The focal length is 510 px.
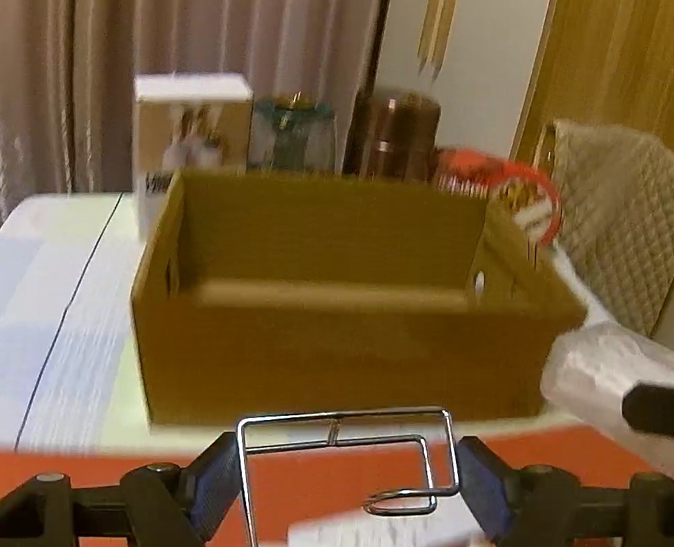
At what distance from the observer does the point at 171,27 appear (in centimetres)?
131.5

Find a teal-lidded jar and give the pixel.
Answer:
(293,133)

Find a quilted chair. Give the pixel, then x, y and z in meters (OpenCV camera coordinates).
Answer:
(625, 209), at (0.517, -0.125, 0.811)

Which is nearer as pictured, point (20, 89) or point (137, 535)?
point (137, 535)

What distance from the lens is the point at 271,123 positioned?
587mm

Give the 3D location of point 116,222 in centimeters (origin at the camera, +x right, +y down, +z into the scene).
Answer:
(-29.2, -7.2, 63.3)

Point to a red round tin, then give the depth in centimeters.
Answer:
(517, 194), 67.8 centimeters

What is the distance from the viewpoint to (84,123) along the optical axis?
4.255 feet

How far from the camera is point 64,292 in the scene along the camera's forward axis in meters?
0.49

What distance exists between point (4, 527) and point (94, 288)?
19.19 inches

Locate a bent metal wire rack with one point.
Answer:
(346, 453)

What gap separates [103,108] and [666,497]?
1.53 m

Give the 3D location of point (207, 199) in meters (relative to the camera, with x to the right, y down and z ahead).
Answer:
(-0.129, -0.075, 0.495)

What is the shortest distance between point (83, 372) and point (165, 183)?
0.25 metres

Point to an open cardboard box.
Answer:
(346,303)

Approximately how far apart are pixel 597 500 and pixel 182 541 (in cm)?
7.7

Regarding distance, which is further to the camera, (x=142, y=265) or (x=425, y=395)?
(x=425, y=395)

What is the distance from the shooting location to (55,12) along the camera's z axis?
1148mm

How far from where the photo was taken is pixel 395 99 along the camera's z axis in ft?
1.97

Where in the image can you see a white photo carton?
(191, 136)

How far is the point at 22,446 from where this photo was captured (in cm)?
33.0

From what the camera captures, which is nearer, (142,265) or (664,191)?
(142,265)

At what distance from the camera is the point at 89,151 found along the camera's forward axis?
133.9 centimetres
